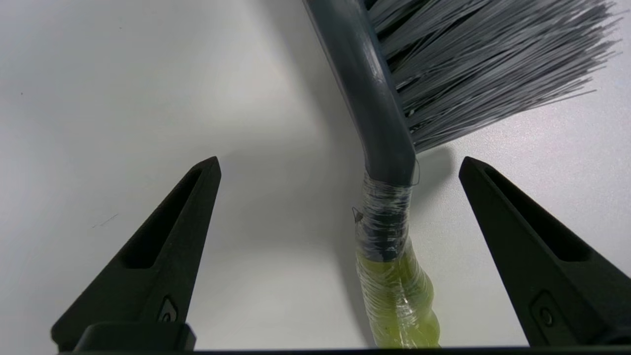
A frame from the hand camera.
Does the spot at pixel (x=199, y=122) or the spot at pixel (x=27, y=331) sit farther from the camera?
The spot at pixel (x=27, y=331) is farther.
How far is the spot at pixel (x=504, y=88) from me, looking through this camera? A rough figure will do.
Roughly 11cm from the viewpoint.
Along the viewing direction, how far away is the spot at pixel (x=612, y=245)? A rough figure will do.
It's about 14cm away.
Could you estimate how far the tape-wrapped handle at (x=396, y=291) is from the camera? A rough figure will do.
It's about 12cm away.
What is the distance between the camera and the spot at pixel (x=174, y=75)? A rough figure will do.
Somewhere near 13cm.
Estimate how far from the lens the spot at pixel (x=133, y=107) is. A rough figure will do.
The spot at pixel (x=133, y=107) sits about 13cm away.
